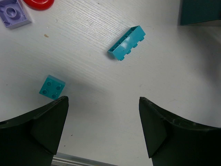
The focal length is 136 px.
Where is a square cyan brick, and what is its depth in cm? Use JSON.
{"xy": [52, 86], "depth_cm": 22.4}
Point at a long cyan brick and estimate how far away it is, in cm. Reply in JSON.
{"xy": [127, 42], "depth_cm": 22.3}
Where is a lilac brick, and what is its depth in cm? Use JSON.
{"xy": [14, 13], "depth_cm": 18.5}
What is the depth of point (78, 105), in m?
0.266
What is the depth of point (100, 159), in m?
0.315
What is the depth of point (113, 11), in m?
0.234
